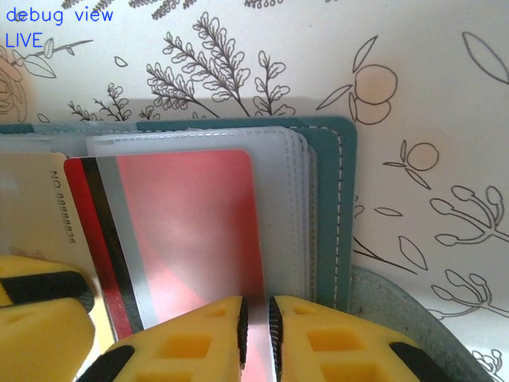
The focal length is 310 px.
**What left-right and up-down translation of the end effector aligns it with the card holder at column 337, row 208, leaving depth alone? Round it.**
2 centimetres right and 4 centimetres up to line up with the card holder at column 337, row 208.

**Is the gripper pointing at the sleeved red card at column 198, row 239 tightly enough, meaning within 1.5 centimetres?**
no

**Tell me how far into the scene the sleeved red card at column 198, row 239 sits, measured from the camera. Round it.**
About 9 centimetres.

